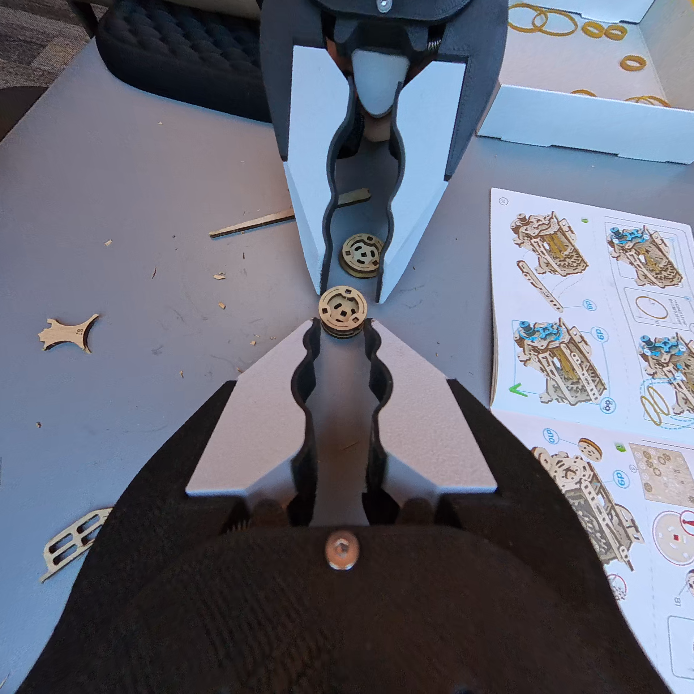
1. So how far away from us is the surface at column 305, row 30 in this picture? Use a full sentence.
From the viewpoint of this photo, the surface at column 305, row 30 is 11.6 cm away.
2. Camera-to-surface at column 70, row 121 range? Use a full sentence.
In this image, the depth of the surface at column 70, row 121 is roughly 19.7 cm.
3. How far does the surface at column 305, row 30 sit from the surface at column 153, row 172? Use a full sentence.
The distance of the surface at column 153, row 172 from the surface at column 305, row 30 is about 13.2 cm.
